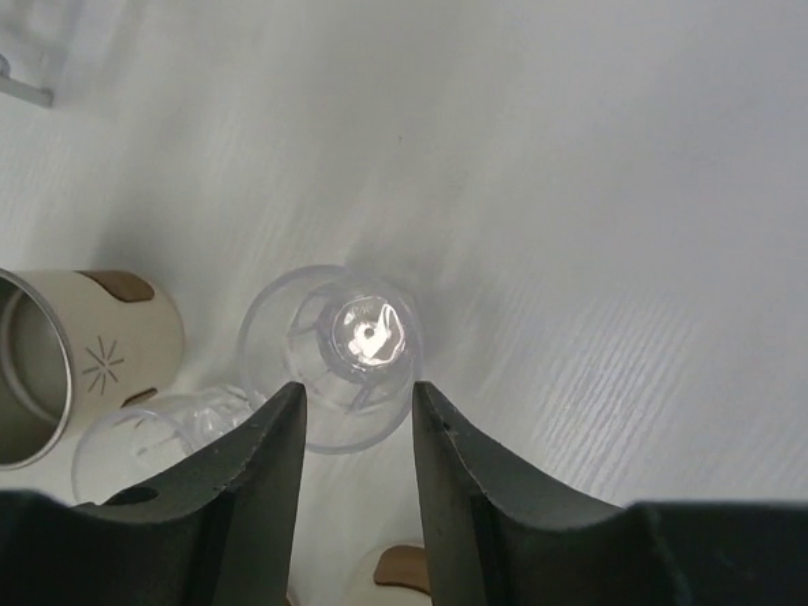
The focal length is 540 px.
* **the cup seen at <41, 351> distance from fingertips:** 17.8 centimeters.
